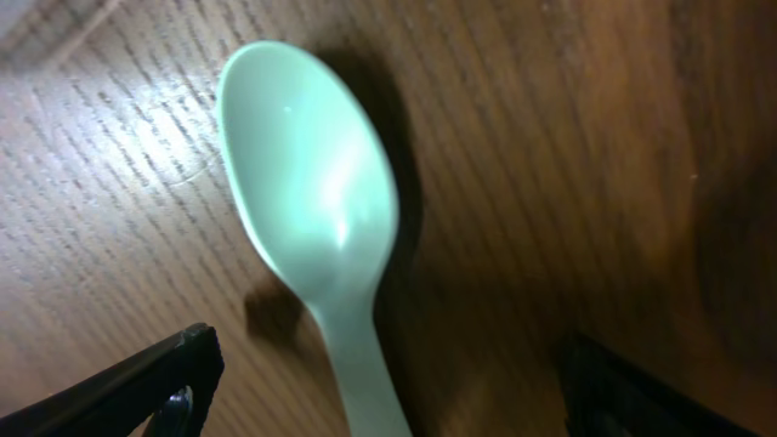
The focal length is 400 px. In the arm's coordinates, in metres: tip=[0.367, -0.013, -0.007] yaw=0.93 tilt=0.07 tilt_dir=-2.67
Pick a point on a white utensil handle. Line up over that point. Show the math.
White utensil handle: pixel (373, 408)
Where the gripper would land: (385, 347)
Offset right in the picture ≈ -0.003 m
Offset up in the picture ≈ -0.024 m
Picture right, in the arm's axes = (cos(yaw), sin(yaw)) = (cos(0.93), sin(0.93)) = (0.598, 0.802)
Picture up, in the arm's axes = (-sin(yaw), cos(yaw)) = (-0.802, 0.598)
Move = offset right * picture right + offset up * picture up = -0.003 * (0.598, 0.802) + (-0.024) * (-0.802, 0.598) = (0.017, -0.017) m
Target = tip + move = (0.367, -0.013) + (0.017, -0.017) = (0.384, -0.030) m
Length of the move = sqrt(0.017^2 + (-0.017)^2) = 0.024 m
Lined up before the move (within 0.02 m)? 0.024 >= 0.02, so no
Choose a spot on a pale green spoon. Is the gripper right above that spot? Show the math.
Pale green spoon: pixel (308, 169)
Where the gripper would land: (385, 347)
Offset right in the picture ≈ -0.014 m
Offset up in the picture ≈ 0.048 m
Picture right, in the arm's axes = (cos(yaw), sin(yaw)) = (cos(0.93), sin(0.93)) = (0.598, 0.802)
Picture up, in the arm's axes = (-sin(yaw), cos(yaw)) = (-0.802, 0.598)
Move = offset right * picture right + offset up * picture up = -0.014 * (0.598, 0.802) + 0.048 * (-0.802, 0.598) = (-0.047, 0.017) m
Target = tip + move = (0.367, -0.013) + (-0.047, 0.017) = (0.320, 0.004) m
Length of the move = sqrt((-0.047)^2 + 0.017^2) = 0.050 m
Lined up (within 0.02 m)? 0.050 >= 0.02, so no
